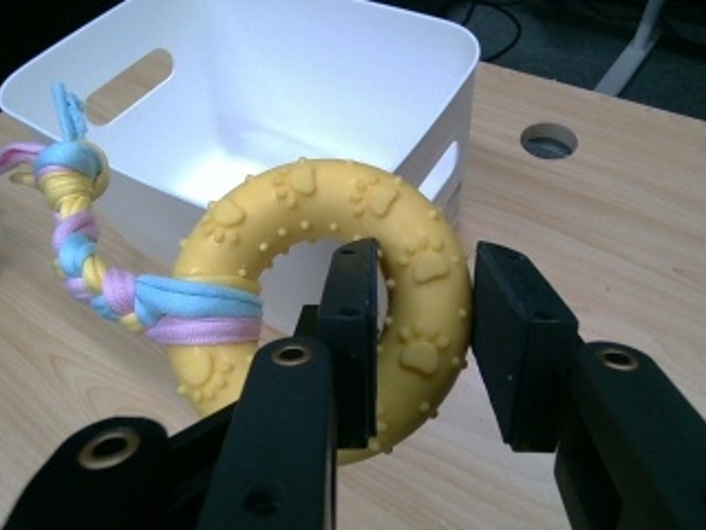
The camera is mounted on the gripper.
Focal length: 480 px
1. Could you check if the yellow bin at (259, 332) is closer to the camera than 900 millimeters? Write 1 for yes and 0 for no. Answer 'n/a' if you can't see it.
n/a
